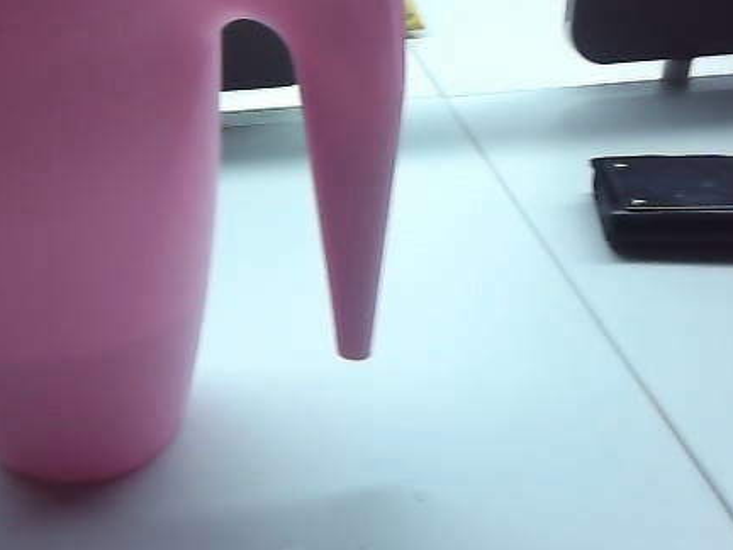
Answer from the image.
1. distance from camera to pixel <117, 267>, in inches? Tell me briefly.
From the viewpoint of this photo, pixel <117, 267> is 9.0 inches away.
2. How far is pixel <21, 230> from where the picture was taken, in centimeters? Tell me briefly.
The camera sees pixel <21, 230> at a depth of 20.4 centimeters.
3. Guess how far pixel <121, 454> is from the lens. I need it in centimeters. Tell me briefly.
Relative to the camera, pixel <121, 454> sits at a depth of 29.0 centimeters.
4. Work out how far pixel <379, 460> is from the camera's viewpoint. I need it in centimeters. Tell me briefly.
Relative to the camera, pixel <379, 460> sits at a depth of 30.5 centimeters.
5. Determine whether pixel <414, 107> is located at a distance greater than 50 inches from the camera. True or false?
false
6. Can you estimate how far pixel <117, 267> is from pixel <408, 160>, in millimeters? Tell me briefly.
The distance from pixel <408, 160> to pixel <117, 267> is 356 millimeters.
